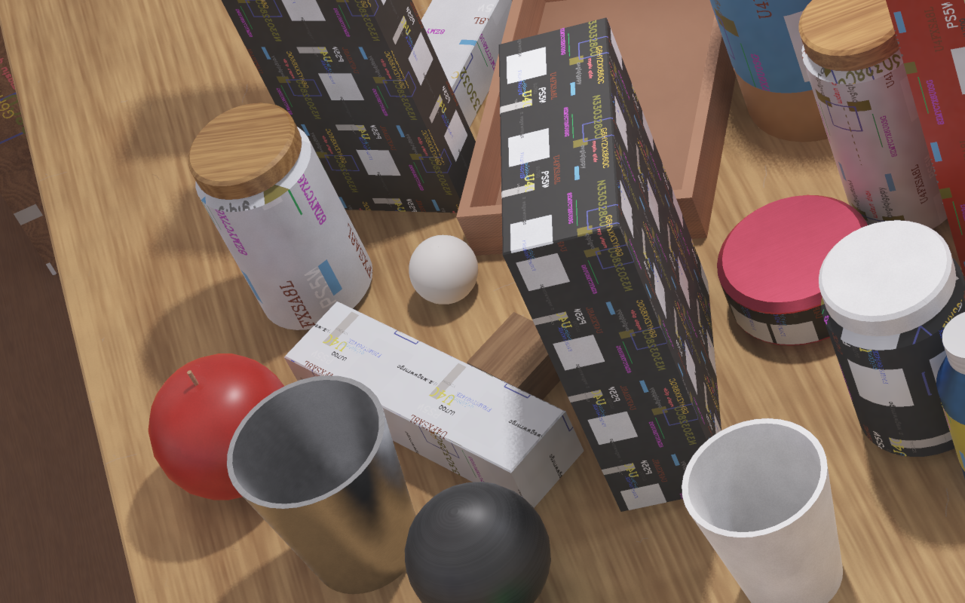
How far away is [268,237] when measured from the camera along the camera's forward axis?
4.929 ft

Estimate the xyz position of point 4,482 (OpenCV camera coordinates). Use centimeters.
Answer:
(-46.8, 17.7, 262.2)

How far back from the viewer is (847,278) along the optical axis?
1.307m

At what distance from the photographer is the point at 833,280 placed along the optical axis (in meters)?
1.310

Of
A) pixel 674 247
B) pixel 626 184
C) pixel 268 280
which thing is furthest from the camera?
pixel 268 280

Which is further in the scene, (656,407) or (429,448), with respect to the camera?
(429,448)

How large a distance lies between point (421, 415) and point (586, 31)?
0.774 ft

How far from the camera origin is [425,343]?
152.9 cm

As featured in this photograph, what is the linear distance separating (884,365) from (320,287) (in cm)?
37.3

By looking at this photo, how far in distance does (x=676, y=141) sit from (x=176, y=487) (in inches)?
13.94

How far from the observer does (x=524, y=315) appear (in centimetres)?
151.8

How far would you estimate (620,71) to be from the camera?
1.355 m

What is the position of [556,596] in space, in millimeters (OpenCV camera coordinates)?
(38, 152, 1377)

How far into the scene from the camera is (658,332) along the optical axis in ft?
4.262

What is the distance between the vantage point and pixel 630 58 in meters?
1.631

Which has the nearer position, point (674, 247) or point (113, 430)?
point (674, 247)

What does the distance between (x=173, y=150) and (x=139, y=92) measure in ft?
0.235
